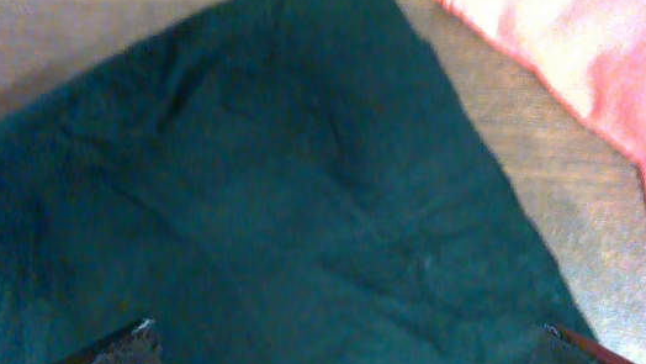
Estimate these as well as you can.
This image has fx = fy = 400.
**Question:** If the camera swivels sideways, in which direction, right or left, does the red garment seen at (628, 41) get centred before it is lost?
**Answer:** Right.

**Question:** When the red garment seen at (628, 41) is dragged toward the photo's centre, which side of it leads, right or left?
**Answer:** Left.

